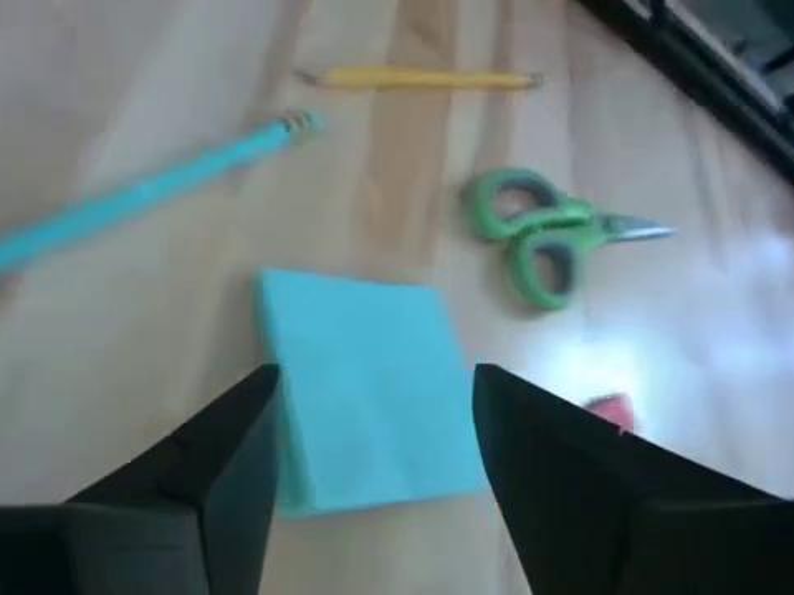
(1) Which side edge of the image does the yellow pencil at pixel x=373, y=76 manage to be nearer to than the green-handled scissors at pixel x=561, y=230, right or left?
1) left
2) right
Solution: 1) left
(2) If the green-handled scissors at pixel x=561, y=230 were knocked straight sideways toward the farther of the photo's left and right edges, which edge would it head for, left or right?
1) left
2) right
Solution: 1) left
